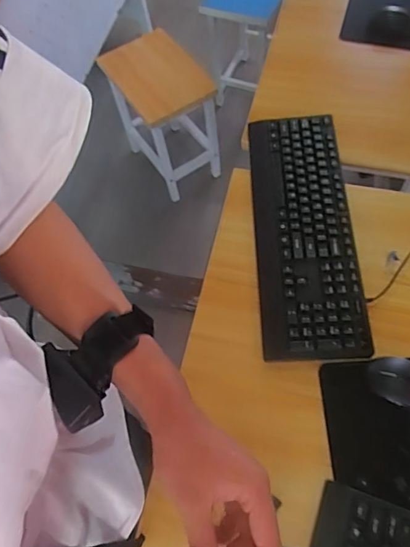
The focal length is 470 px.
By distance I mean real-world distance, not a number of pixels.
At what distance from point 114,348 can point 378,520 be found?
15.90 inches

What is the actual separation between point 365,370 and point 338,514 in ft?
0.59

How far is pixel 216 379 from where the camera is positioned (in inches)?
26.96

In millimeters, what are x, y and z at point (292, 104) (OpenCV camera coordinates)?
(164, -317, 862)

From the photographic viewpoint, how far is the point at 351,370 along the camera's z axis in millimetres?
643

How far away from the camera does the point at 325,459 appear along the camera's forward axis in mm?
613

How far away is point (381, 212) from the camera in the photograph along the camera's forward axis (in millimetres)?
735

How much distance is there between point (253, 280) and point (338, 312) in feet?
0.45

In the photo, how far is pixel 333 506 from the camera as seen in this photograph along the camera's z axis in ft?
1.90

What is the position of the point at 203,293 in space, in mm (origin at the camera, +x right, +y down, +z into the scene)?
(-2, 30, 740)

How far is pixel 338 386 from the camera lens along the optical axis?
642mm

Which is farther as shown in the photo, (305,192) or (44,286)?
(305,192)

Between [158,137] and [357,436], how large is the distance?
3.967 feet

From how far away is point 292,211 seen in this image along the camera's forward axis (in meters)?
0.74

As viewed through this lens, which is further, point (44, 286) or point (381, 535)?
point (381, 535)

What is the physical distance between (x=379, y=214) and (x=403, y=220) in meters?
0.04

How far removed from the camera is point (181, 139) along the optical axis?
173.0cm

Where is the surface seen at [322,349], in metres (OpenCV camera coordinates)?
(0.162, 0.105, 0.652)

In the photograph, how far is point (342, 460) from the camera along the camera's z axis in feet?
2.02

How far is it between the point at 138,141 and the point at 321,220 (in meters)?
1.11

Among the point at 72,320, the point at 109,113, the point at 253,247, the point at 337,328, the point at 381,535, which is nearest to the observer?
the point at 72,320

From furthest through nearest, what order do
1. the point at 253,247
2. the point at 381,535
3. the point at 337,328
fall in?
1. the point at 253,247
2. the point at 337,328
3. the point at 381,535
